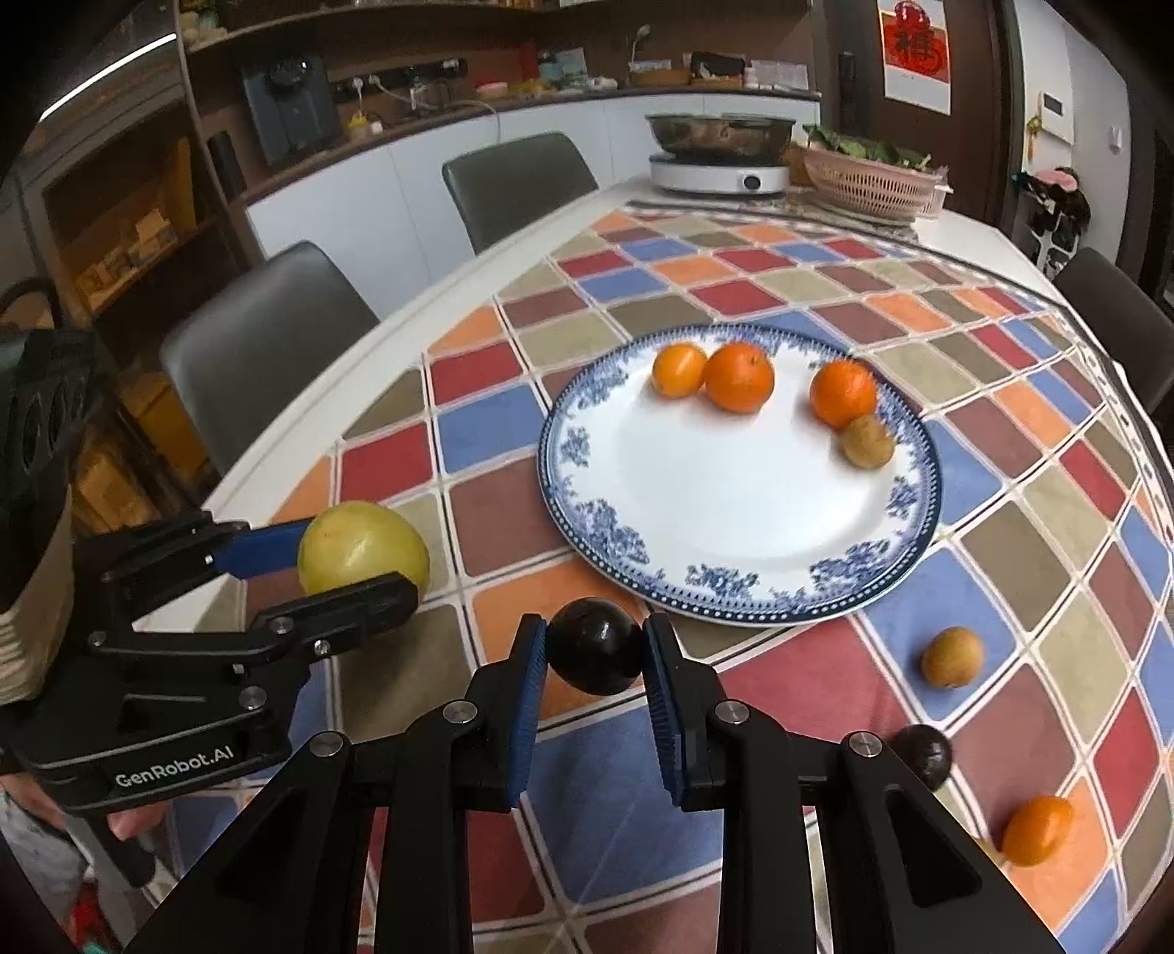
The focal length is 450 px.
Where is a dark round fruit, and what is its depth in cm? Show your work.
Pixel: (593, 641)
Opposite edges: (559, 610), (632, 683)
Apparent span = √((632 - 559)² + (683 - 610)²) = 103 px
Real span ≈ 2.7 cm
Depth = focal length × real span / apparent span = 450 × 2.7 / 103 = 11.8 cm
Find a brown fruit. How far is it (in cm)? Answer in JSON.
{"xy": [952, 660], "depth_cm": 12.4}
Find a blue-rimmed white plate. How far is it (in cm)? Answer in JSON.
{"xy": [731, 518], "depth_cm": 20.3}
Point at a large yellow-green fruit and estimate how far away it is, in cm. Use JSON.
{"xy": [356, 541], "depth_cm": 13.4}
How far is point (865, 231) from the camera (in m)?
0.466
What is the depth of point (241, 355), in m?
0.552
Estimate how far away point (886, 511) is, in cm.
18.3
